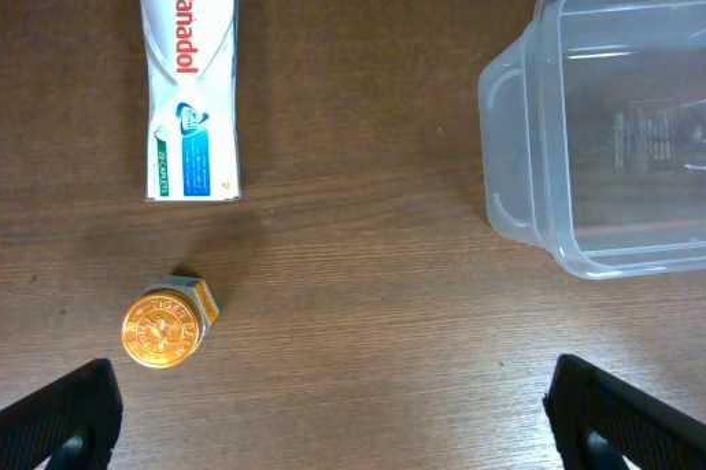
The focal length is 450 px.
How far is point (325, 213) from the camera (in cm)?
28.0
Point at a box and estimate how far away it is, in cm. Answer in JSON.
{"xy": [189, 4], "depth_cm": 23.6}
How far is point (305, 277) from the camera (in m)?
0.281
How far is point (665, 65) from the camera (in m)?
0.293
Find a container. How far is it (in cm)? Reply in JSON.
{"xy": [628, 92], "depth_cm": 29.2}
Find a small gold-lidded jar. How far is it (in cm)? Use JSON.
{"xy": [170, 317], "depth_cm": 22.2}
